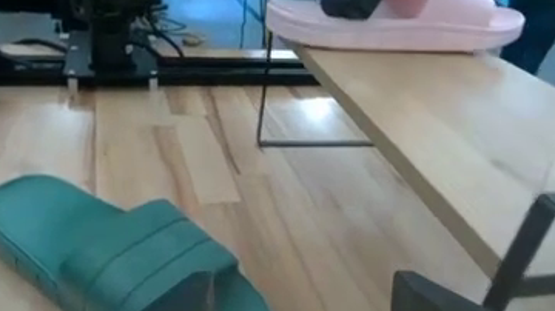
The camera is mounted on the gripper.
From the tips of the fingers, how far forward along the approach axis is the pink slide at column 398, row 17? I'd say 0.394 m.
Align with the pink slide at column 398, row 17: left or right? My answer: right.
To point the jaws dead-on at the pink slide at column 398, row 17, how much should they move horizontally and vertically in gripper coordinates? It's 0.113 m to the right and 0.052 m up in the gripper's frame.
